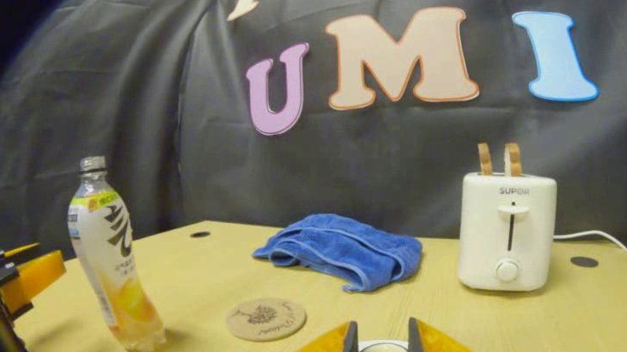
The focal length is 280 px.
estimated depth of the coaster at column 266, row 319	27.8 cm
point column 223, row 325 camera range	27.2 cm
which farther point column 347, row 311 vs point column 551, row 84	point column 551, row 84
estimated depth of point column 205, row 188	101.5 cm
